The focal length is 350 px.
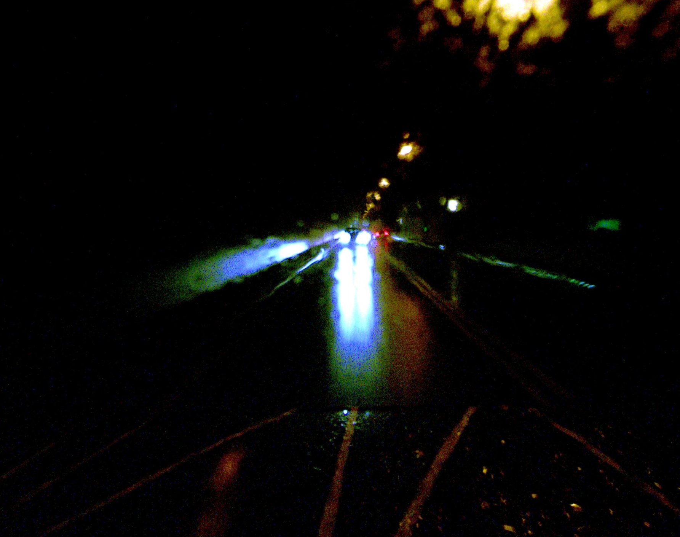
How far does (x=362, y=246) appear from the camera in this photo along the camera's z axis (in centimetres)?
2824

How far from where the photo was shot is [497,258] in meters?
15.0

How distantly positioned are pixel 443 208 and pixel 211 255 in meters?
22.2

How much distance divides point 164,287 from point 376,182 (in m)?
20.9

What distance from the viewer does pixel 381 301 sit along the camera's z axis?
790cm

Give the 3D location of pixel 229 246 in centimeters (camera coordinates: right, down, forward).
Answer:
(-299, -58, 950)

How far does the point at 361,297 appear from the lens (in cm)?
854

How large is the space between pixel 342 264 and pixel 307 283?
17.3 ft

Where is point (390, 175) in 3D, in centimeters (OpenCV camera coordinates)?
(333, -607, 2226)

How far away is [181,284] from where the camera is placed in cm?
683

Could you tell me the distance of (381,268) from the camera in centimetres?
1405

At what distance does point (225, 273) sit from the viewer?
8918 millimetres

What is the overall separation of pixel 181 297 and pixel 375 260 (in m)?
11.3

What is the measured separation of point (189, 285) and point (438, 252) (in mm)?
16848

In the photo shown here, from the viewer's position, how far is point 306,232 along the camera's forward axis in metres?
23.9

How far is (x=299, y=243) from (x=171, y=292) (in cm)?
1389

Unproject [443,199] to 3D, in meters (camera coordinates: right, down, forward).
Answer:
(8.06, -5.29, 26.27)

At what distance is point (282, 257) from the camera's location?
605 inches
